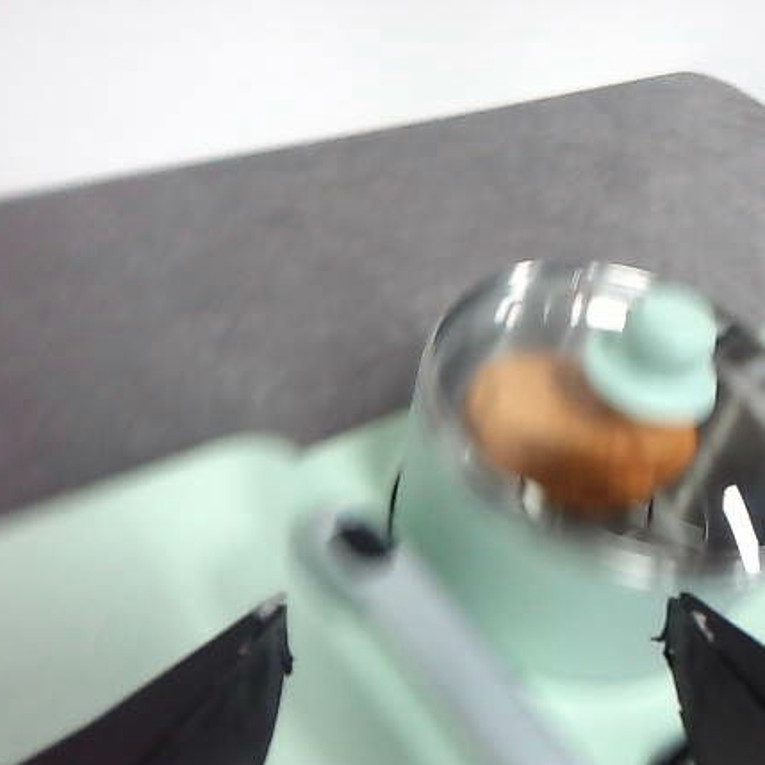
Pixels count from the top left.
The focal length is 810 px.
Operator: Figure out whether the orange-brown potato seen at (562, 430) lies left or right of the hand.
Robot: right
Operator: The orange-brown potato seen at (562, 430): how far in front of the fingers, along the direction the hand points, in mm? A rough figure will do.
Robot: 178 millimetres
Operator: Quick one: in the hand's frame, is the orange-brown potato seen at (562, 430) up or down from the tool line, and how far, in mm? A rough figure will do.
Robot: down by 36 millimetres
